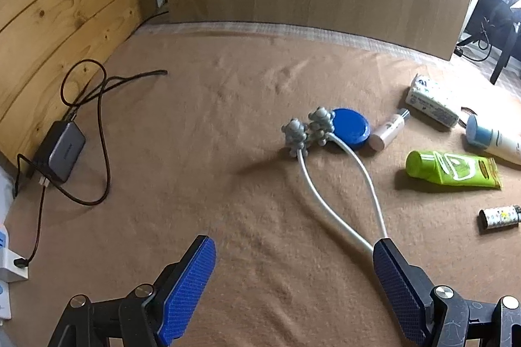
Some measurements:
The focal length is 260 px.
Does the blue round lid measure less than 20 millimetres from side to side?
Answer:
no
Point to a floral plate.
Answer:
I can't spot any floral plate.
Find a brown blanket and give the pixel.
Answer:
(219, 145)
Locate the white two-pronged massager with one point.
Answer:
(295, 133)
